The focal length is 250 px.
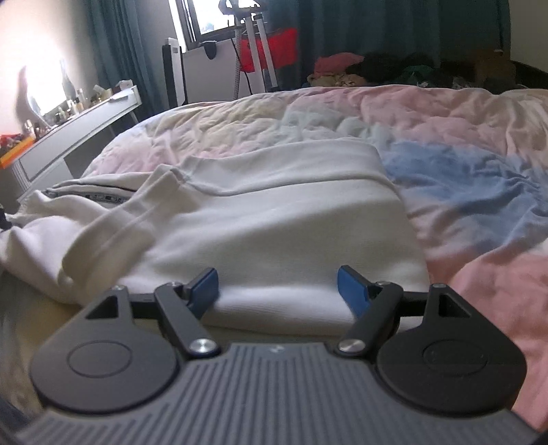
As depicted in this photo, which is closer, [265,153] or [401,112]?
[265,153]

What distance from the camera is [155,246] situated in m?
0.17

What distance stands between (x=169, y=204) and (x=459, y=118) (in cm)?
53.1

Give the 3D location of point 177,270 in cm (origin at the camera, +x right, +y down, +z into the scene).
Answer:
(-6.5, 3.5, 15.0)

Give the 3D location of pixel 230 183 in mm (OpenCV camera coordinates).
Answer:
(-45, -29, 231)

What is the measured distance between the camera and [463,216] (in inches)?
8.50

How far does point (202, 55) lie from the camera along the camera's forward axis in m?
1.46

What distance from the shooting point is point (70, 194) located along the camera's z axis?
0.997 feet

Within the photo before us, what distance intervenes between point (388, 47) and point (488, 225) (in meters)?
1.52

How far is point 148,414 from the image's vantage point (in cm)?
3.3

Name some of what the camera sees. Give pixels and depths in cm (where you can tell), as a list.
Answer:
- white desk (75,136): 101.9 cm
- cream-white sweatshirt (274,212)
- stand (265,48): 102.5 cm

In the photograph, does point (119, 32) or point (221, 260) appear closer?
point (221, 260)

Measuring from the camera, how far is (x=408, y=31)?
43.74 inches

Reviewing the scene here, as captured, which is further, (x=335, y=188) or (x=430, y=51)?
(x=430, y=51)

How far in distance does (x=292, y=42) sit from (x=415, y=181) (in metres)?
1.10

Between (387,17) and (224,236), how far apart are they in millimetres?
1660

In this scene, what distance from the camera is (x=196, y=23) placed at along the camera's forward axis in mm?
1403

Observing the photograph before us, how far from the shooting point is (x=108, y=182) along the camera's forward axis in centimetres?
31.7
